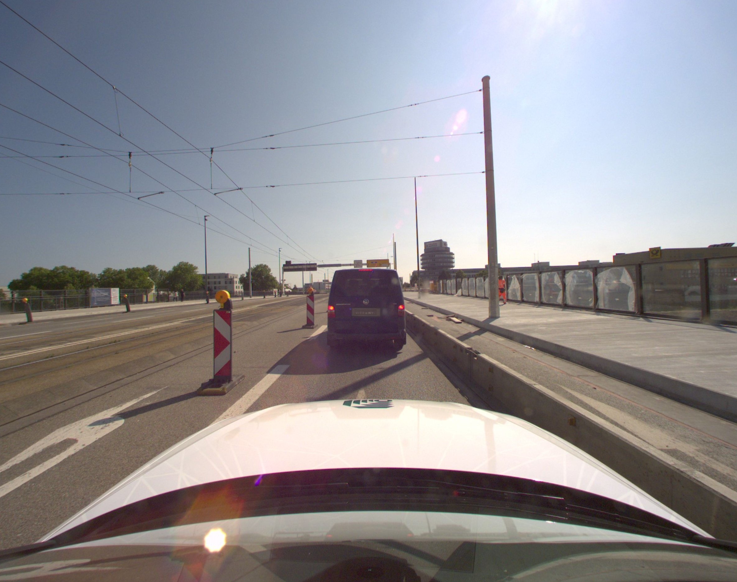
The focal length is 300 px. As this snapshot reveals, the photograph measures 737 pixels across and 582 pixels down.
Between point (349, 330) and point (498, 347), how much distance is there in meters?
3.72

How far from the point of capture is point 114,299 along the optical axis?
32.3 m

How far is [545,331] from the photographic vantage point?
8.46 meters

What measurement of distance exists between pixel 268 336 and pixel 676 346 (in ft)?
31.8

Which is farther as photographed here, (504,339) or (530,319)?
(530,319)

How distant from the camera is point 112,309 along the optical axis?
2807 cm

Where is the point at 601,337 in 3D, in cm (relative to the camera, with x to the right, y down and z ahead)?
(553, 109, 726)

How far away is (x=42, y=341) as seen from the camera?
8331mm

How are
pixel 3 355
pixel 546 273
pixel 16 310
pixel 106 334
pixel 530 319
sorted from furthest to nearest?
pixel 16 310 → pixel 546 273 → pixel 530 319 → pixel 106 334 → pixel 3 355

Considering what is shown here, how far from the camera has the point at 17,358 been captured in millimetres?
6044

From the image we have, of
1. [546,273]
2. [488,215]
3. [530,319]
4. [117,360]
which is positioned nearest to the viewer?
[117,360]

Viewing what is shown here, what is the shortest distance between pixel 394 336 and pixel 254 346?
3.68 metres

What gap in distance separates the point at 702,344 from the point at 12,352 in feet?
48.5

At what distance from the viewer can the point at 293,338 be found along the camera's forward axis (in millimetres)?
8922

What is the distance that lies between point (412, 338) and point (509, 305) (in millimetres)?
10570

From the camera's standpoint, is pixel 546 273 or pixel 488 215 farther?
pixel 546 273

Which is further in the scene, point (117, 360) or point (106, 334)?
point (106, 334)

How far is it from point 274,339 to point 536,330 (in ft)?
25.0

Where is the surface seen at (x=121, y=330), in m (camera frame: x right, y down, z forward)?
(-8.37, 1.33, 10.07)

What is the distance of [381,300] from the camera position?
22.2ft

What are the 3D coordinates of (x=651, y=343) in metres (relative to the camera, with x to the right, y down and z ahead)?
(5.93, 1.07, 6.41)

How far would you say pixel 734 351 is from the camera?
552cm

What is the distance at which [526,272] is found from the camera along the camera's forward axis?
18286 millimetres
